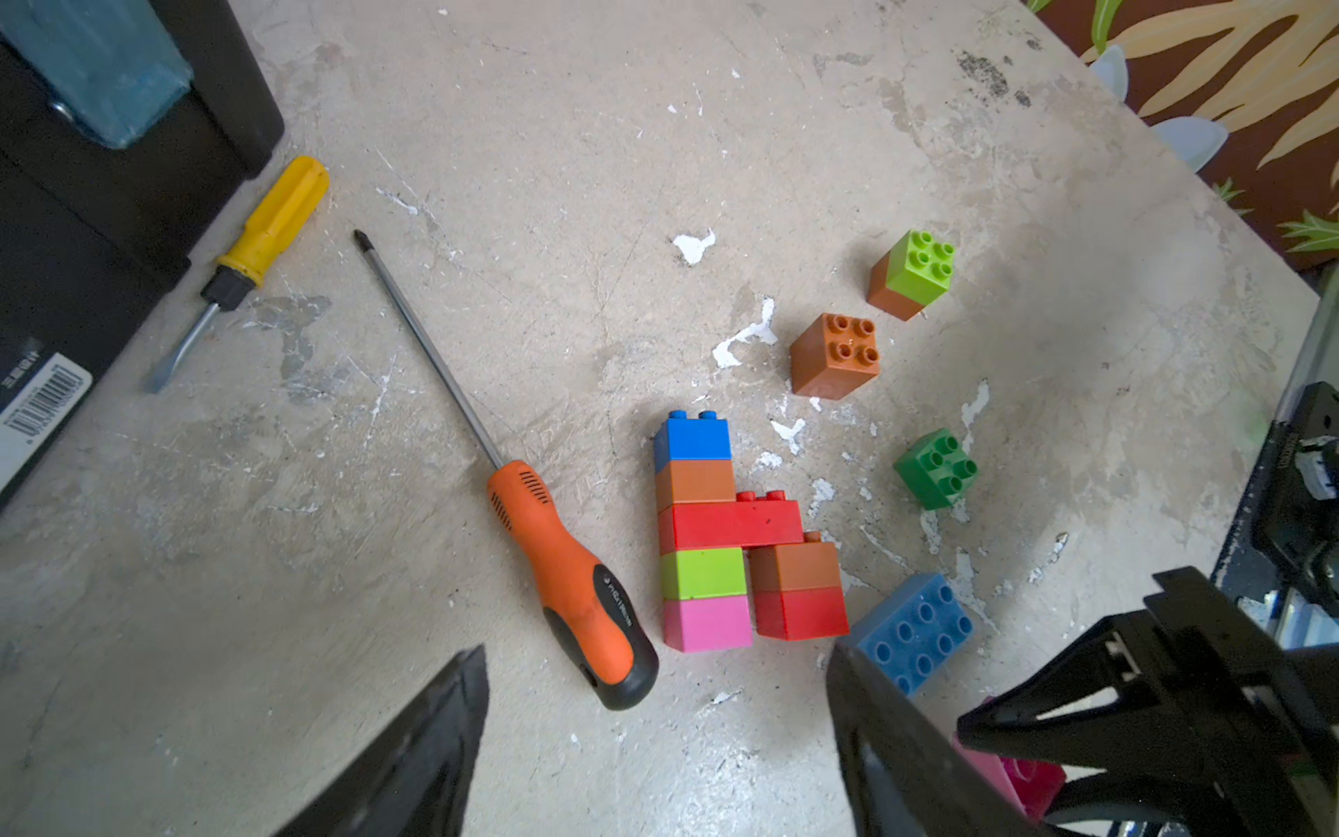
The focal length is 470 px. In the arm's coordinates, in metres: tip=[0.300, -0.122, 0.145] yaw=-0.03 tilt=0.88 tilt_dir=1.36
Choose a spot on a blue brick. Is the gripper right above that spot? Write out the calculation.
Blue brick: pixel (913, 632)
Spot straight below the gripper: (611, 646)
Gap right in the picture ≈ 0.150 m
Gap up in the picture ≈ 0.003 m
Picture right, in the arm's axes = (cos(yaw), sin(yaw)) = (cos(-0.03), sin(-0.03)) = (1.000, -0.030)
Picture up, in the arm's axes = (-sin(yaw), cos(yaw)) = (0.030, 1.000)
Move = gap right · picture right + gap up · picture up = 0.150 · (1.000, -0.030) + 0.003 · (0.030, 1.000) = (0.150, -0.001) m
Target = tip + move = (0.300, -0.122) + (0.150, -0.001) = (0.450, -0.123) m
Distance to move = √(0.150² + (-0.001)²) = 0.150 m
Lined up (within 0.02 m)? 0.150 ≥ 0.02, so no
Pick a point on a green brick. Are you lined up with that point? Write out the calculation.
Green brick: pixel (936, 469)
Spot straight below the gripper: (611, 646)
Gap right in the picture ≈ 0.185 m
Gap up in the picture ≈ 0.083 m
Picture right, in the arm's axes = (cos(yaw), sin(yaw)) = (cos(-0.03), sin(-0.03)) = (1.000, -0.030)
Picture up, in the arm's axes = (-sin(yaw), cos(yaw)) = (0.030, 1.000)
Move = gap right · picture right + gap up · picture up = 0.185 · (1.000, -0.030) + 0.083 · (0.030, 1.000) = (0.187, 0.077) m
Target = tip + move = (0.300, -0.122) + (0.187, 0.077) = (0.487, -0.045) m
Distance to move = √(0.187² + 0.077²) = 0.202 m
Lined up (within 0.02 m)? 0.202 ≥ 0.02, so no
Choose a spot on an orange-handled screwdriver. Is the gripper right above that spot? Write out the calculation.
Orange-handled screwdriver: pixel (583, 597)
Spot straight below the gripper: (611, 646)
Gap right in the picture ≈ -0.012 m
Gap up in the picture ≈ 0.017 m
Picture right, in the arm's axes = (cos(yaw), sin(yaw)) = (cos(-0.03), sin(-0.03)) = (1.000, -0.030)
Picture up, in the arm's axes = (-sin(yaw), cos(yaw)) = (0.030, 1.000)
Move = gap right · picture right + gap up · picture up = -0.012 · (1.000, -0.030) + 0.017 · (0.030, 1.000) = (-0.011, 0.017) m
Target = tip + move = (0.300, -0.122) + (-0.011, 0.017) = (0.289, -0.105) m
Distance to move = √((-0.011)² + 0.017²) = 0.02025 m
Lined up (within 0.02 m)? 0.02025 ≥ 0.02, so no
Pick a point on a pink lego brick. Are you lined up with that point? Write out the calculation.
Pink lego brick: pixel (704, 623)
Spot straight below the gripper: (611, 646)
Gap right in the picture ≈ 0.040 m
Gap up in the picture ≈ 0.008 m
Picture right, in the arm's axes = (cos(yaw), sin(yaw)) = (cos(-0.03), sin(-0.03)) = (1.000, -0.030)
Picture up, in the arm's axes = (-sin(yaw), cos(yaw)) = (0.030, 1.000)
Move = gap right · picture right + gap up · picture up = 0.040 · (1.000, -0.030) + 0.008 · (0.030, 1.000) = (0.040, 0.007) m
Target = tip + move = (0.300, -0.122) + (0.040, 0.007) = (0.340, -0.115) m
Distance to move = √(0.040² + 0.007²) = 0.041 m
Lined up (within 0.02 m)? 0.041 ≥ 0.02, so no
